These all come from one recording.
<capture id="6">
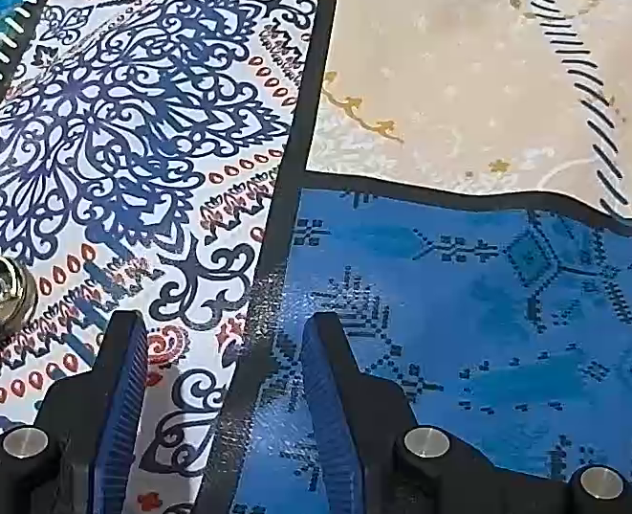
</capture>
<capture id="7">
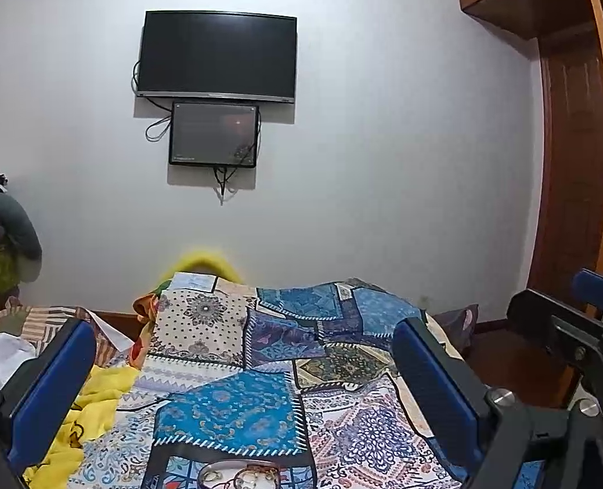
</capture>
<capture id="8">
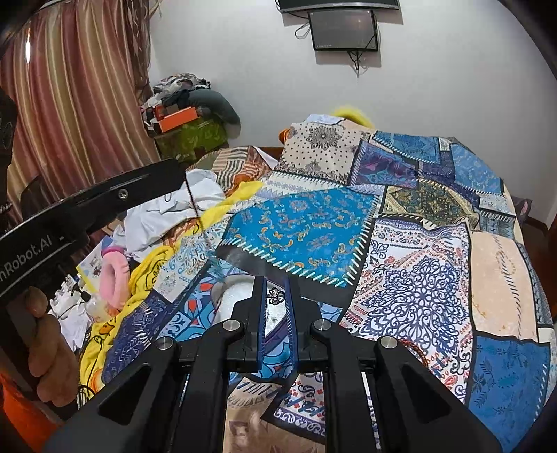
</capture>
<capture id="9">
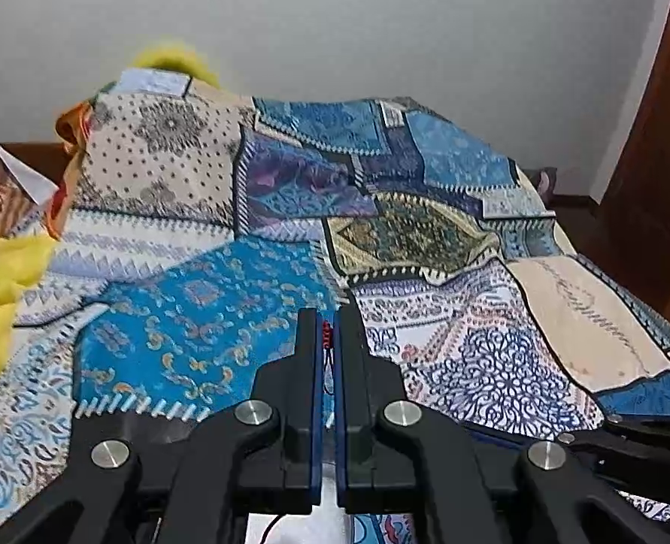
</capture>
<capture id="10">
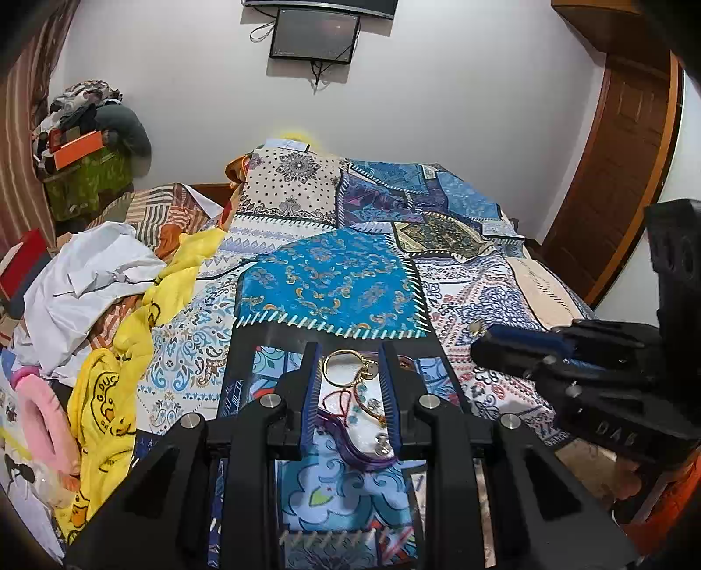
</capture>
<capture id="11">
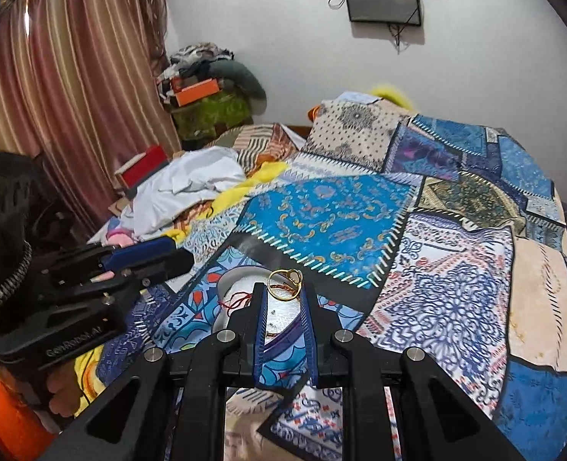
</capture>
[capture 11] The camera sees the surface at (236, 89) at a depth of 142.7 cm.
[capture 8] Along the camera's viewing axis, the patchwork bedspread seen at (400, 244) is 27.4 cm out.
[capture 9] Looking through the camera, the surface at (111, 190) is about 55.2 cm away.
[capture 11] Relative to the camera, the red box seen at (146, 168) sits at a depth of 102.2 cm.
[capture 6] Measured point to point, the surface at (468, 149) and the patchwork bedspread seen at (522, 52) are 7.2 cm apart.
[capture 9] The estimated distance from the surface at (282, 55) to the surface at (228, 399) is 133.3 cm.
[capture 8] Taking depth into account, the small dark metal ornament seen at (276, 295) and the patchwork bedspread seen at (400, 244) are 19.5 cm apart.
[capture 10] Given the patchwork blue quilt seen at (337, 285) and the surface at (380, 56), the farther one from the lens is the surface at (380, 56).
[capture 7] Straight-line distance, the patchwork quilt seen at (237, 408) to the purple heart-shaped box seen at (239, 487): 18.3 cm.
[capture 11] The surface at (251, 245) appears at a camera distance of 30.3 cm.
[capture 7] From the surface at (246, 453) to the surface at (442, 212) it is 178.8 cm.
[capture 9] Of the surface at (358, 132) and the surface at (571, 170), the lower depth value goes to the surface at (358, 132).
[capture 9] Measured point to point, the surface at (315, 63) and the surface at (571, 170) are 142.5 cm apart.
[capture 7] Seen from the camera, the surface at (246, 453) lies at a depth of 43.8 cm.
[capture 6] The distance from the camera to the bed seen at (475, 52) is 22.1 cm.
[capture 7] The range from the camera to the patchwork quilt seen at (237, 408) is 52.5 cm.
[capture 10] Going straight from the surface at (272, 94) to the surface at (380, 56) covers 59.3 cm.
